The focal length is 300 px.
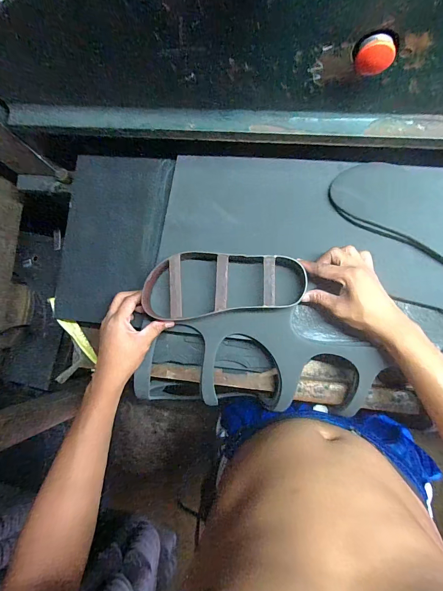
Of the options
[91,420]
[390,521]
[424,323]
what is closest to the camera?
[390,521]

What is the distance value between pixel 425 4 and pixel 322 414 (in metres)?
0.52

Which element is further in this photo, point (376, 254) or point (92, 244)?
point (92, 244)

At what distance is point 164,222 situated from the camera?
0.50 m

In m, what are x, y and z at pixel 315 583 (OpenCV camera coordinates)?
(0.067, 0.204, 0.214)

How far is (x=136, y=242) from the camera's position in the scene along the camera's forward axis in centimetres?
53.0

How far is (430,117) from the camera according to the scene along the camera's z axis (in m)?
0.39

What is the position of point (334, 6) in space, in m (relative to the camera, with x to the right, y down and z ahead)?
(0.110, -0.282, 0.295)

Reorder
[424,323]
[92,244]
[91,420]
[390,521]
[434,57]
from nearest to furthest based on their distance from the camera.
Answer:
[390,521] → [434,57] → [91,420] → [424,323] → [92,244]

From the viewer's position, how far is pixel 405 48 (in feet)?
1.02

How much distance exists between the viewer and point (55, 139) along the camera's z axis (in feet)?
1.70

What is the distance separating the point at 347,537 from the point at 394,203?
427mm

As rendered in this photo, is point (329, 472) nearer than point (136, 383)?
Yes

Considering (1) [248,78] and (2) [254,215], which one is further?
(2) [254,215]

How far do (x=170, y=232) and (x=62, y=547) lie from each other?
43.4 centimetres

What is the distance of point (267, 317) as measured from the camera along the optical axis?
47.3 centimetres

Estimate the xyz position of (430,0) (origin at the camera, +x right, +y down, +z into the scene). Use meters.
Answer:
(0.185, -0.260, 0.266)

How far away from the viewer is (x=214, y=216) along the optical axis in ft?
1.69

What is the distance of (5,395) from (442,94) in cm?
115.6

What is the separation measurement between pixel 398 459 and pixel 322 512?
0.809 feet

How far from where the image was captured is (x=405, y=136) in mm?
403

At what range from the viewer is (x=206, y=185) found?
50.0 cm

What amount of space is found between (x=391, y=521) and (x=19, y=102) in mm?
697
